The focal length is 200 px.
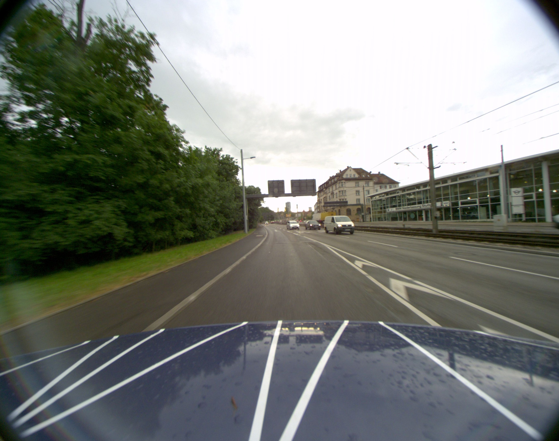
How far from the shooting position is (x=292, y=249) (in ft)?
36.6

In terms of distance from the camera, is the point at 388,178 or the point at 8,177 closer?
the point at 8,177

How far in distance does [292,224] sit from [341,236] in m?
18.3

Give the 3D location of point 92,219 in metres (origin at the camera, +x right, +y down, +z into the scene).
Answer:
(-7.53, -0.14, 7.88)

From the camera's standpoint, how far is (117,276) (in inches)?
253

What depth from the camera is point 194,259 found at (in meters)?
8.42

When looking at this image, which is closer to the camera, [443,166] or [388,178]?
[443,166]

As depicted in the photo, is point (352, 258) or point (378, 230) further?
point (378, 230)

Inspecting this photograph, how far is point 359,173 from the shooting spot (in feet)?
247

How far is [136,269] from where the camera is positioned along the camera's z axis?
7293mm

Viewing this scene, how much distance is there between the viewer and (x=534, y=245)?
8702 millimetres

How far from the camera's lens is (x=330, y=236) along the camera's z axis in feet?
59.3

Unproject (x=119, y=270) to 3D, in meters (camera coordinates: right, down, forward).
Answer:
(-6.03, 1.78, 7.36)

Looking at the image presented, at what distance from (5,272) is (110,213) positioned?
4.03 meters

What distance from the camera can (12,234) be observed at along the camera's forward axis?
7.20m

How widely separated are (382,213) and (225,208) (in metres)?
57.3

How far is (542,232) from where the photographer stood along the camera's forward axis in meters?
13.0

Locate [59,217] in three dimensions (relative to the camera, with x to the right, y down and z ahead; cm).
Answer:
(-886, -20, 787)

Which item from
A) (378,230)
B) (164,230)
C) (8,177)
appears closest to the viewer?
(8,177)

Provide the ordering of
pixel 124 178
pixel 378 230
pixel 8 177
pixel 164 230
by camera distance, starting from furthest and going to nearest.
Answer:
1. pixel 378 230
2. pixel 164 230
3. pixel 124 178
4. pixel 8 177

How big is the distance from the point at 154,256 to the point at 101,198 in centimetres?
378

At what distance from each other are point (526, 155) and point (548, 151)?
1882mm

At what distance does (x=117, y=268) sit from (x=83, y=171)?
4.86 meters
